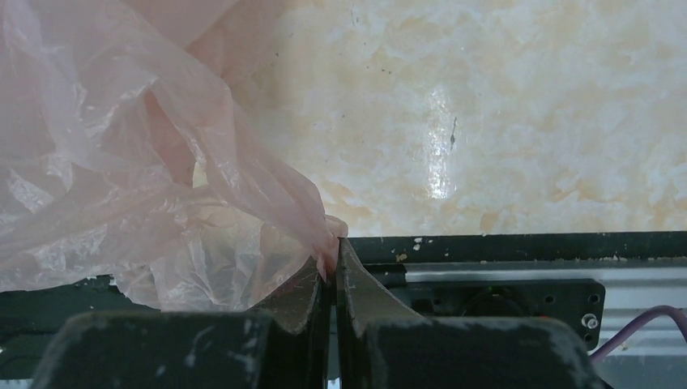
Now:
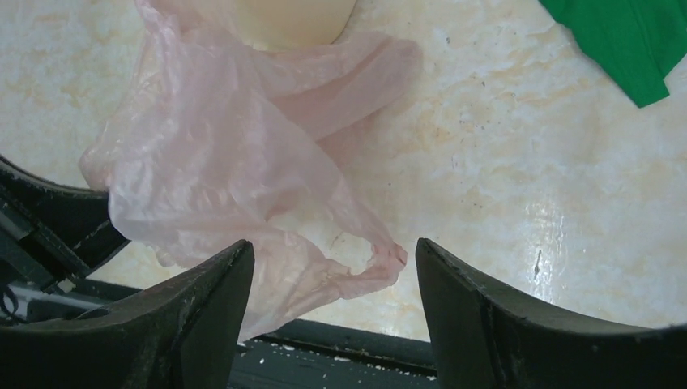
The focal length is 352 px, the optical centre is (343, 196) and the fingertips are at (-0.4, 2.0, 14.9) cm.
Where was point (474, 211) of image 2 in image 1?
[382, 79]
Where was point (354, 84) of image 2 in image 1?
out of view
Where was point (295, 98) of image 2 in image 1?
out of view
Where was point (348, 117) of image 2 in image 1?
out of view
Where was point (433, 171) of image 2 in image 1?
[329, 32]
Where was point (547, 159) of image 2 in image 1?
[459, 6]
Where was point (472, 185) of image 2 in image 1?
[378, 46]
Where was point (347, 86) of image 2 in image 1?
out of view
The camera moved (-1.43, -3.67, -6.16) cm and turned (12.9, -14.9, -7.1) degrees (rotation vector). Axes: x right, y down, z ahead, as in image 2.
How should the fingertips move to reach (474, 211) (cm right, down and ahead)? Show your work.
Same point in image 1: (382, 79)
Lens distortion: small
Without the rotation = (382, 79) rotated by (-12.9, 14.9, 7.1) degrees = (486, 169)
Shift in y = 169 - 211 = -42 px
Pixels from centre = 169 - 196 = -27 px
Depth = (focal length * move down - pixels from centre * move ahead) / shift = (352 * (-3.67) - (-27) * (-6.16)) / (-42) = (-1291.84 - 166.32) / (-42) = -1458.16 / (-42) = 34.7 cm
Right of the camera = (x - centre x) * depth / focal length = (474 - 343) * 34.7 / 352 = 12.9 cm
Down from the camera = (y - centre y) * depth / focal length = (211 - 196) * 34.7 / 352 = 1.5 cm
Offset = (right, down, depth) - fingertips = (12.9, 1.5, 34.7) - (-0.4, 2.0, 14.9) = (13.3, -0.5, 19.8) cm
Would closing now pinch that exact spot? no
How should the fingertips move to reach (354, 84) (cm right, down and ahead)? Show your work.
Same point in image 1: out of view, so can't triangulate
Estimated depth: about 34.8 cm
Right of the camera = (x - centre x) * depth / focal length = (354 - 343) * 34.8 / 352 = 1.1 cm
Down from the camera = (y - centre y) * depth / focal length = (84 - 196) * 34.8 / 352 = -11.1 cm
Offset = (right, down, depth) - fingertips = (1.1, -11.1, 34.8) - (-0.4, 2.0, 14.9) = (1.5, -13.1, 19.9) cm
Would closing now pinch that exact spot? no
